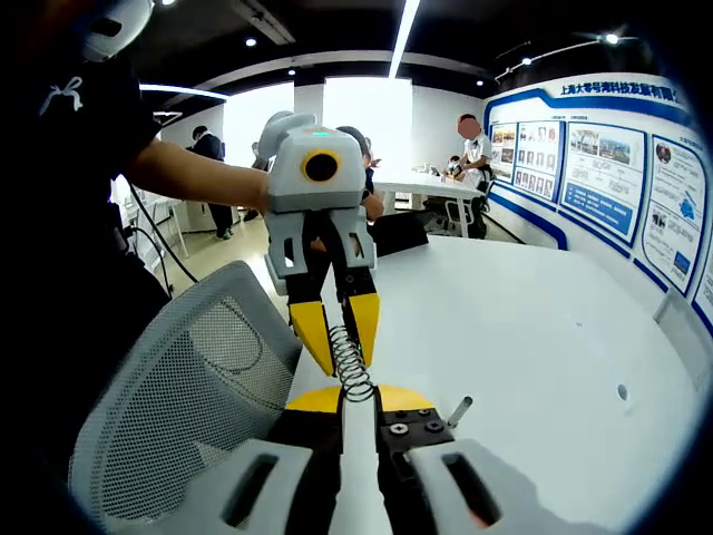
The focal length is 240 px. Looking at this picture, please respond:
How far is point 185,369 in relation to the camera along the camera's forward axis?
18.8cm

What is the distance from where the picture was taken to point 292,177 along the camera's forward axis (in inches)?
5.98

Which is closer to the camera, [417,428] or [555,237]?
[417,428]

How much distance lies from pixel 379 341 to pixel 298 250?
24.4 centimetres

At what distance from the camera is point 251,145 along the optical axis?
4027mm

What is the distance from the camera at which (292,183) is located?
0.155m

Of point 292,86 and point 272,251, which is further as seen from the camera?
point 292,86

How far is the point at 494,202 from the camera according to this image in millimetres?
3578

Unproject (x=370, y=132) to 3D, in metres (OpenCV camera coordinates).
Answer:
(0.184, -2.715, 3.863)

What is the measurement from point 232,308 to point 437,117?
15.904 feet

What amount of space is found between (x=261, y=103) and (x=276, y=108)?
1.380 feet

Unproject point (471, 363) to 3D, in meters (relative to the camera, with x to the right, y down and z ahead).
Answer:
(0.169, 0.135, 0.313)

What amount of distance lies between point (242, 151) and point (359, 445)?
5437 mm

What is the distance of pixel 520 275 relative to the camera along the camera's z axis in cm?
55.2

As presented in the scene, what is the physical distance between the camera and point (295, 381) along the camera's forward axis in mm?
287

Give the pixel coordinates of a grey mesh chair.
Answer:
[179,380]

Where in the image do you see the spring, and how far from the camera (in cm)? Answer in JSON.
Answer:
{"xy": [348, 361], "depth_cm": 13.3}

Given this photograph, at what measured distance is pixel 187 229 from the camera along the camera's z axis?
10.176 ft

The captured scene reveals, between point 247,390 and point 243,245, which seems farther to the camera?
point 243,245
